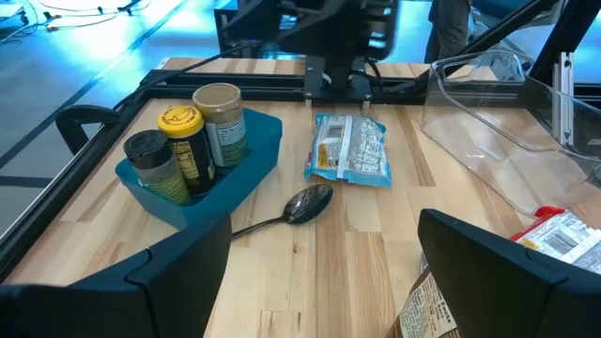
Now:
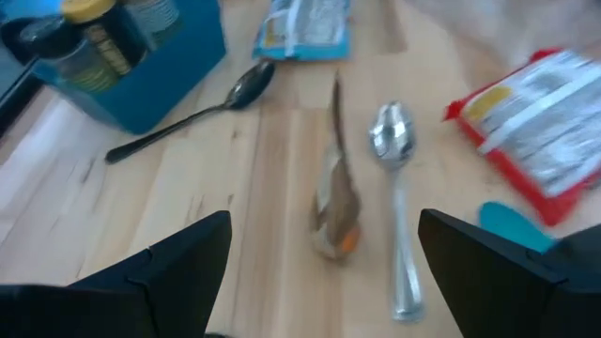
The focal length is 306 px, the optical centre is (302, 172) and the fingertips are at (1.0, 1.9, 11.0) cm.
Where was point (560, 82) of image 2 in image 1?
[571, 242]
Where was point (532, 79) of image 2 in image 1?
[549, 236]
